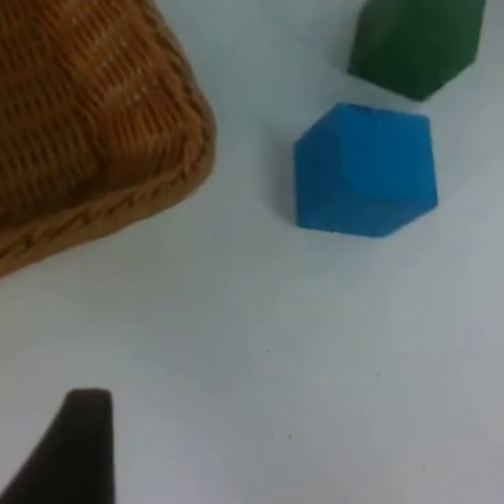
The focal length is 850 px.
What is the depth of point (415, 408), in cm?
41.8
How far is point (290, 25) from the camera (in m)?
0.486
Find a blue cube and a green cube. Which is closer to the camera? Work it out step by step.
Blue cube: at (365, 171), depth ≈ 40.2 cm
Green cube: at (417, 27), depth ≈ 44.3 cm
Depths: 40.2 < 44.3
Closer: blue cube
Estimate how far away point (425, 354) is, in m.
0.430
